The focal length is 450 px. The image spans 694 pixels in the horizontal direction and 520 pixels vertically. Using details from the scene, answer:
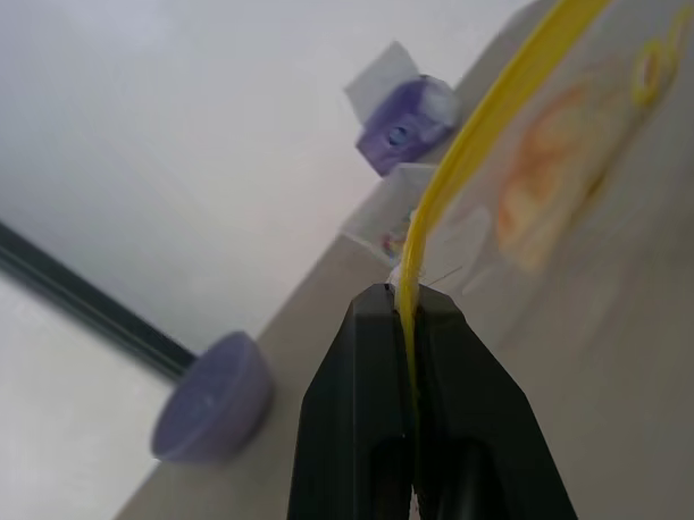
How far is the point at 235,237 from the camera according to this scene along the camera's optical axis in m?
0.797

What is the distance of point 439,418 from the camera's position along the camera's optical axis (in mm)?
61

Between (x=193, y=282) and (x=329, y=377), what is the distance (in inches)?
29.93

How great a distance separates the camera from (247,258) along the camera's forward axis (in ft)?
2.637

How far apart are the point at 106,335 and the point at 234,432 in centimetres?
41.7

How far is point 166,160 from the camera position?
75.9cm

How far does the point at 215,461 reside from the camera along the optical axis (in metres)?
0.419

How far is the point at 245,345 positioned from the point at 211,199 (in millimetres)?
407

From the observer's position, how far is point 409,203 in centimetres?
48.9

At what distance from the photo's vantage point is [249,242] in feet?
2.635

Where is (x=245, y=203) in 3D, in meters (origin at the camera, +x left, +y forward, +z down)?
(0.178, 0.797, -0.099)

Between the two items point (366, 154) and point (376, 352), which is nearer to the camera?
point (376, 352)

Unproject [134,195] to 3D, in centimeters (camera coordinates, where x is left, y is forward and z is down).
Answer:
(35.5, 75.3, -10.7)

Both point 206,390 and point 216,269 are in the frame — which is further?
point 216,269

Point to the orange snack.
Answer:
[552,169]

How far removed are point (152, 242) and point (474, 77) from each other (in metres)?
0.577

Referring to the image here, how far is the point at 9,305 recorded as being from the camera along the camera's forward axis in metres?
0.666

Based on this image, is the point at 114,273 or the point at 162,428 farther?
the point at 114,273
